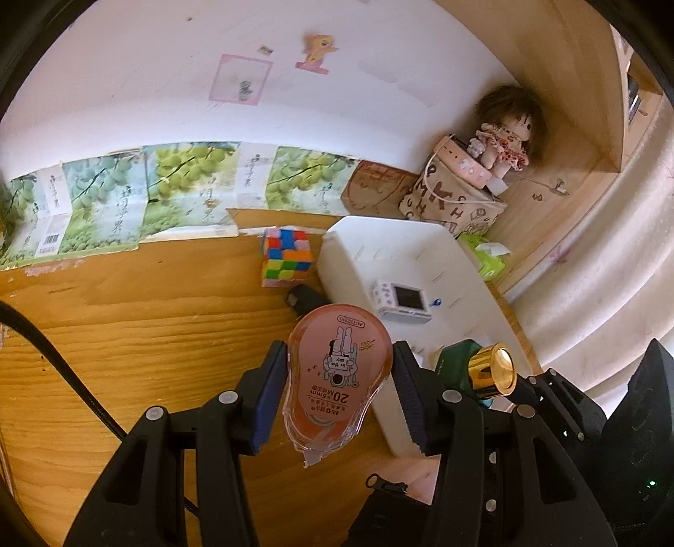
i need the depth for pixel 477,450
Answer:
~49 millimetres
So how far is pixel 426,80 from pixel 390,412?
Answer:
~509 millimetres
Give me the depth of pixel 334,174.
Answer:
~456 millimetres
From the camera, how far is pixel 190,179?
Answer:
~345 millimetres
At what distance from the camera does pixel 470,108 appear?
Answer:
~406 millimetres
